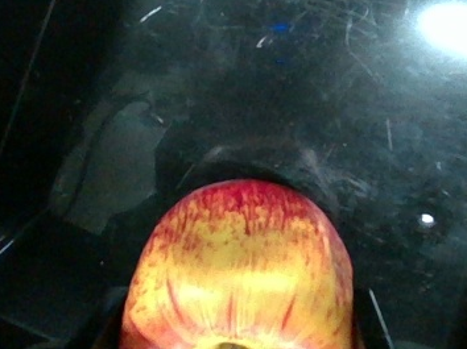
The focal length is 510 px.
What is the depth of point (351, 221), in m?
0.185
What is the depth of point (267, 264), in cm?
12.9
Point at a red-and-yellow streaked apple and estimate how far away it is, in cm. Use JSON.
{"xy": [235, 341], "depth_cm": 12.8}
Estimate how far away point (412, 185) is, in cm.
18.0
